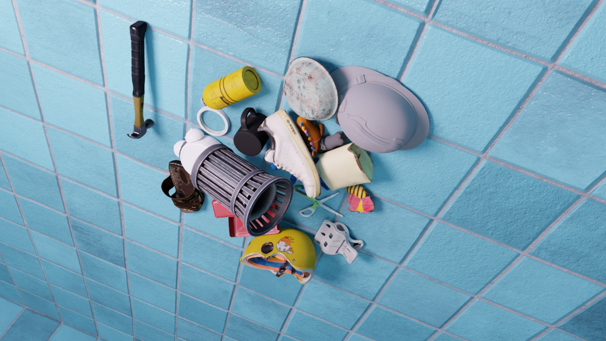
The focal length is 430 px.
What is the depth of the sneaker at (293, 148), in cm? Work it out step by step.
Opposite edges: (270, 114), (315, 197)
Physical size parallel to the image plane ≈ 23.6 cm
Size in the image = √((315 - 270)² + (197 - 114)²) = 94 px
Distance from the camera = focal length × physical size / size in the image = 430 × 23.6 / 94 = 108.0 cm
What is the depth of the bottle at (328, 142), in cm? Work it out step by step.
Opposite edges: (309, 149), (346, 136)
Physical size parallel to the image plane ≈ 10.0 cm
Size in the image = √((346 - 309)² + (149 - 136)²) = 39 px
Distance from the camera = focal length × physical size / size in the image = 430 × 10.0 / 39 = 110.3 cm
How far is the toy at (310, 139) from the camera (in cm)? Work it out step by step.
Opposite edges: (297, 117), (315, 156)
Physical size parallel to the image plane ≈ 10.6 cm
Size in the image = √((315 - 297)² + (156 - 117)²) = 43 px
Distance from the camera = focal length × physical size / size in the image = 430 × 10.6 / 43 = 106.0 cm
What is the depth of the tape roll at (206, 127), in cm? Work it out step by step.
Opposite edges: (197, 121), (229, 121)
Physical size parallel to the image plane ≈ 8.7 cm
Size in the image = 229 - 197 = 32 px
Distance from the camera = focal length × physical size / size in the image = 430 × 8.7 / 32 = 116.9 cm
